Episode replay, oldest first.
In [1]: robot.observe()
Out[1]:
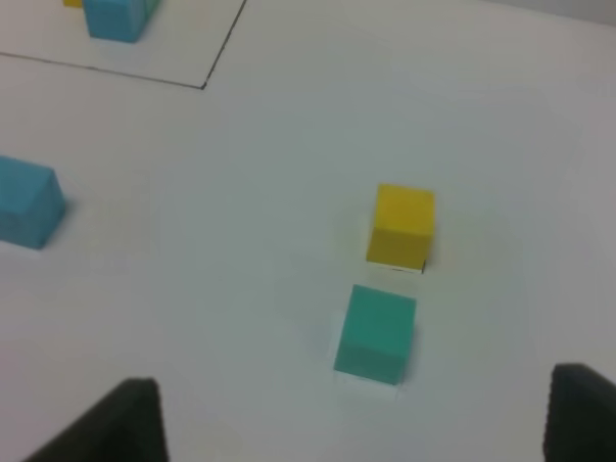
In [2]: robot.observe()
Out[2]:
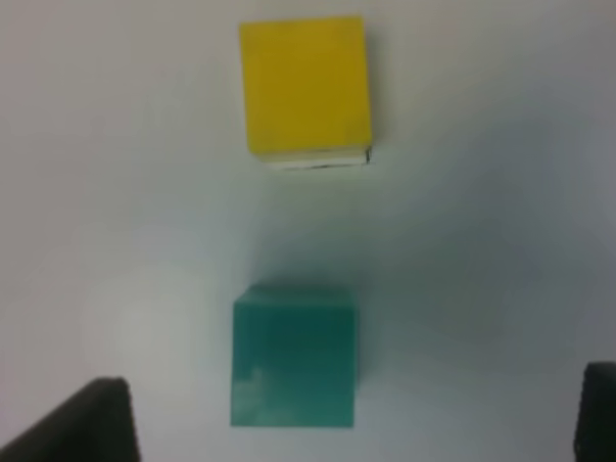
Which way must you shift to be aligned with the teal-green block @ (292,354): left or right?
left
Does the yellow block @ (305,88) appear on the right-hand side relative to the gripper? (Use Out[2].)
no
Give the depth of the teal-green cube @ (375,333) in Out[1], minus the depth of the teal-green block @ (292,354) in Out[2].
6.4in
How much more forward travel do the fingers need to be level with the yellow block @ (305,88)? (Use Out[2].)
3.9in
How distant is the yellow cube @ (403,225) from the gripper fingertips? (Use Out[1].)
11.6in
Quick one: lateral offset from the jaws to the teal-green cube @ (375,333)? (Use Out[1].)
1.0in right
